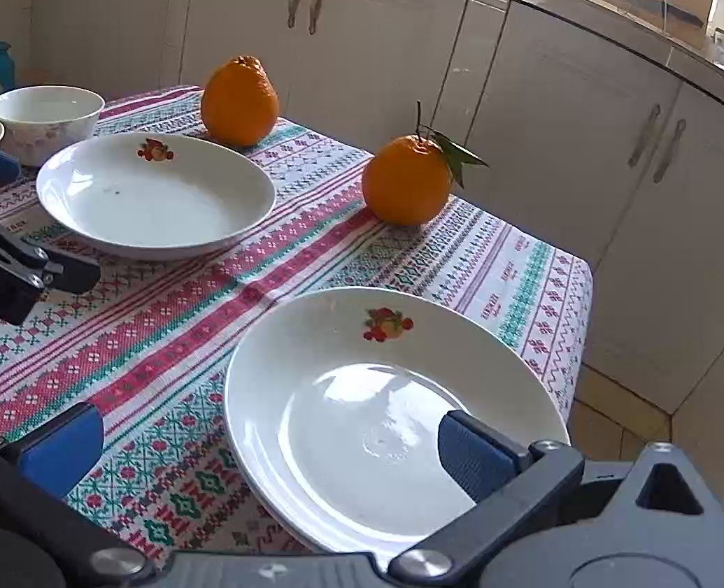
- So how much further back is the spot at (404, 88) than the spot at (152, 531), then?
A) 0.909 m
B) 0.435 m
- A)
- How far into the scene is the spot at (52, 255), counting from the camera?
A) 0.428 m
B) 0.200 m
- B)
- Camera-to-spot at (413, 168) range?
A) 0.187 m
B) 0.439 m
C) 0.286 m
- B)
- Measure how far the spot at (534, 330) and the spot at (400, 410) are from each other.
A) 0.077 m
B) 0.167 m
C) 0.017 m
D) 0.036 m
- B)
